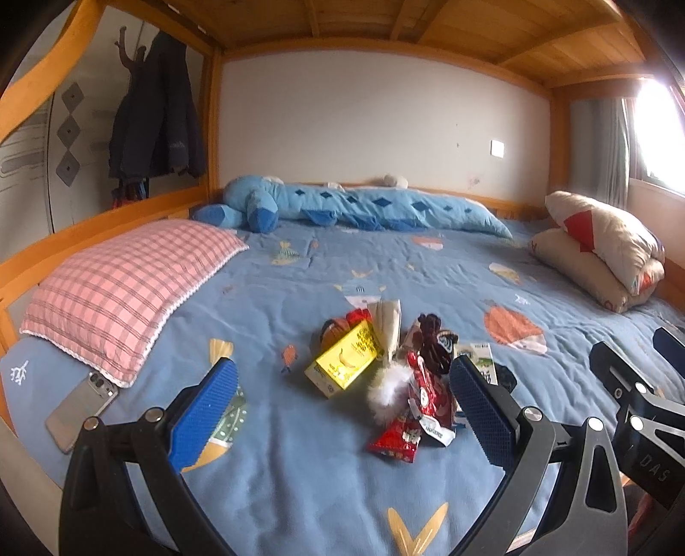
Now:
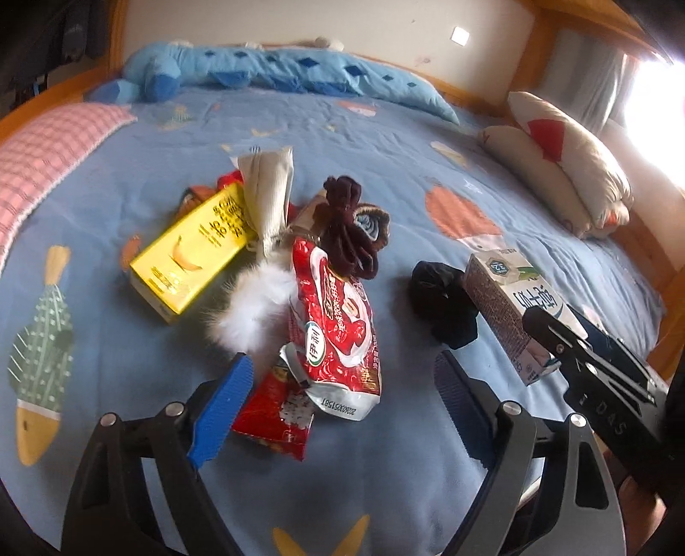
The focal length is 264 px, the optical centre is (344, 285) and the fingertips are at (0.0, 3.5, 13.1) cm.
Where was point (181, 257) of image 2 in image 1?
[344, 360]
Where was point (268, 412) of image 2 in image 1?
[395, 436]
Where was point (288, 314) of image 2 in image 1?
[408, 387]
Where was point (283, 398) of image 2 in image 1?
[404, 430]
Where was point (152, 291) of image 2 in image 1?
[329, 376]
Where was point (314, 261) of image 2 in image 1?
[419, 362]
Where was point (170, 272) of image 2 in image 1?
[339, 367]
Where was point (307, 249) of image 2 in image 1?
[415, 356]
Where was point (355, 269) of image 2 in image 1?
[439, 369]
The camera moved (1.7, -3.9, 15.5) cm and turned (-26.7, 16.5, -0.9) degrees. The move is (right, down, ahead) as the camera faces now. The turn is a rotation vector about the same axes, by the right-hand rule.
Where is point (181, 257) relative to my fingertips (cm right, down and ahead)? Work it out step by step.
Same point in image 1: (344, 360)
Lens distortion: too large to triangulate
Estimated depth ≈ 15.2 cm
Right of the camera ≈ -10.9 cm
Down from the camera ≈ -1.9 cm
From the fingertips = (right, down, depth) - fingertips = (-10.9, -1.9, 15.2) - (0.0, 3.5, 13.1) = (-10.9, -5.4, 2.1) cm
Would the fingertips close on that exact spot? no
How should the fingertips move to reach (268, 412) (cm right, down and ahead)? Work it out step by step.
Same point in image 1: (395, 436)
Lens distortion: too large to triangulate
Estimated depth ≈ 13.2 cm
Right of the camera ≈ -4.3 cm
Down from the camera ≈ 7.1 cm
From the fingertips = (right, down, depth) - fingertips = (-4.3, 7.1, 13.2) - (0.0, 3.5, 13.1) = (-4.3, 3.6, 0.1) cm
Would the fingertips close on that exact spot? no
